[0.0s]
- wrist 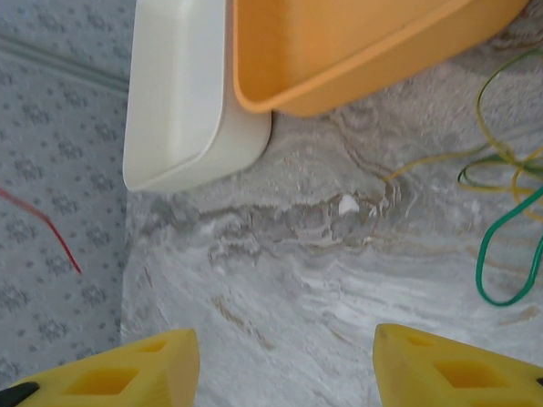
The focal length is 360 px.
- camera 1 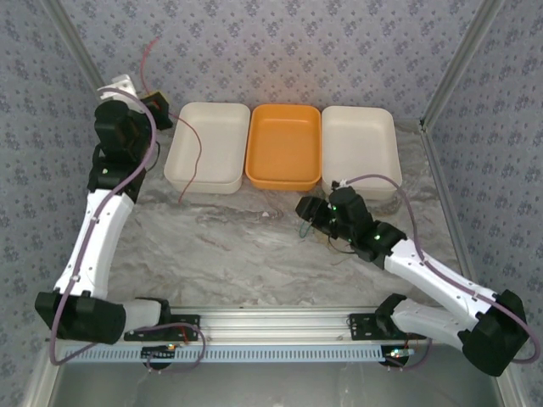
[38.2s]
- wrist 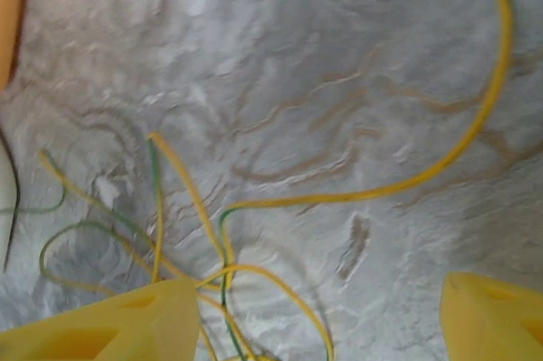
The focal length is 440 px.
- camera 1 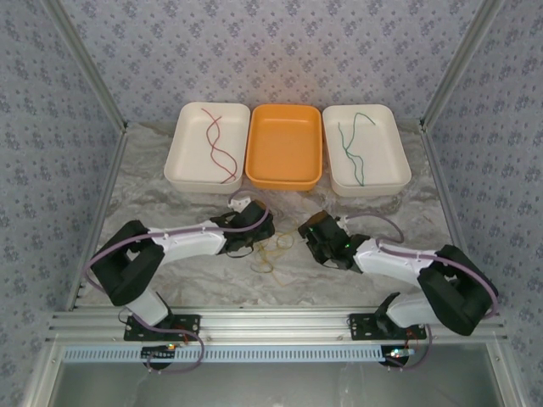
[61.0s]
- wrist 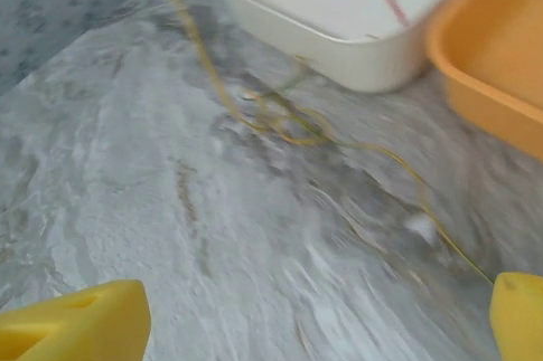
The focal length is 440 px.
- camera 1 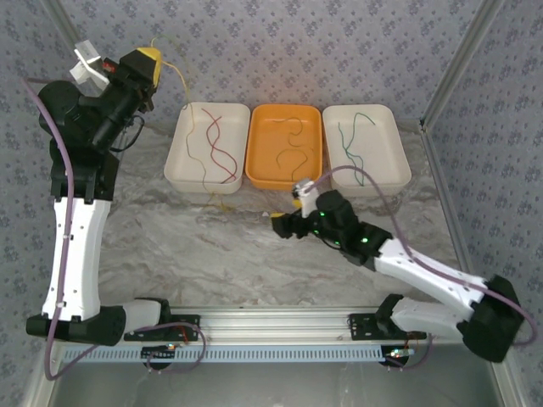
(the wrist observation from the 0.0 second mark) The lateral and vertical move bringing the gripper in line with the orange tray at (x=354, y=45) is 6.6 centimetres right and 7.0 centimetres up.
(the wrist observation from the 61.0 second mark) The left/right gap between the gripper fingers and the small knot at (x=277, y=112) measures 3.5 centimetres left.
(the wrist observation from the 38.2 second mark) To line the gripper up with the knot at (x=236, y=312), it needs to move 3.2 centimetres left.
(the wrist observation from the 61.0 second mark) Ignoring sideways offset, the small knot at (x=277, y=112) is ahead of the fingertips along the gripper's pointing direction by 31.5 centimetres.
